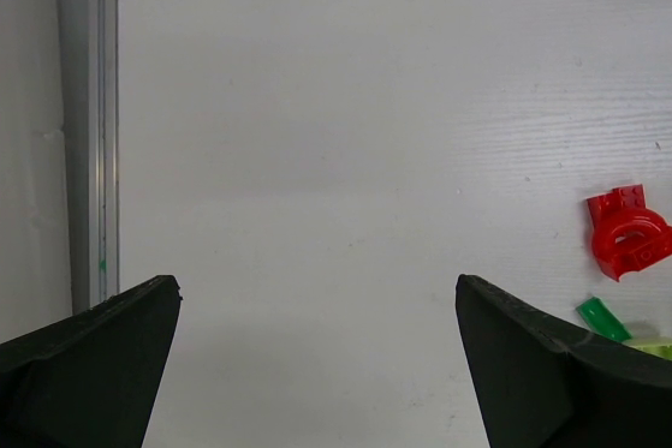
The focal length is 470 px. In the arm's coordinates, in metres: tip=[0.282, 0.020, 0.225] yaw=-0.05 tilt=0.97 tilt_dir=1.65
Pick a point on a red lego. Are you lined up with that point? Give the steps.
Red lego: pixel (634, 238)
Spot straight below the gripper: (375, 272)
Offset right in the picture ~ 0.176 m
Offset up in the picture ~ 0.023 m
Picture right, in the arm's axes = (cos(yaw), sin(yaw)) = (cos(-0.05), sin(-0.05)) = (0.999, -0.050)
Picture up, in the arm's axes = (-sin(yaw), cos(yaw)) = (0.050, 0.999)
Move = offset right * picture right + offset up * picture up = 0.176 * (0.999, -0.050) + 0.023 * (0.050, 0.999) = (0.177, 0.014) m
Target = tip + move = (0.282, 0.020) + (0.177, 0.014) = (0.459, 0.034) m
Length of the move = sqrt(0.177**2 + 0.014**2) = 0.178 m
Lined up (within 0.02 m)? 0.178 >= 0.02, so no
